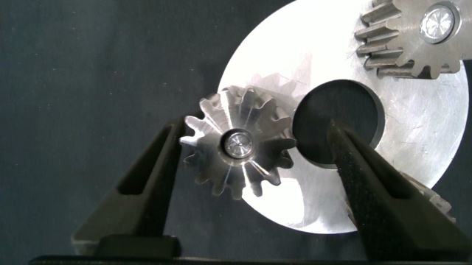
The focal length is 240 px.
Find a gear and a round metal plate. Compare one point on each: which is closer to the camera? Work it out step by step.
Gear: pixel (241, 140), depth: about 10.0 cm
Round metal plate: pixel (296, 54), depth: about 12.2 cm
Depths: 10.0 < 12.2
Closer to the camera: gear
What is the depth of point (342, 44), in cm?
12.0
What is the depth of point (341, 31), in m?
0.118
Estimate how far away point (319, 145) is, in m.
0.141
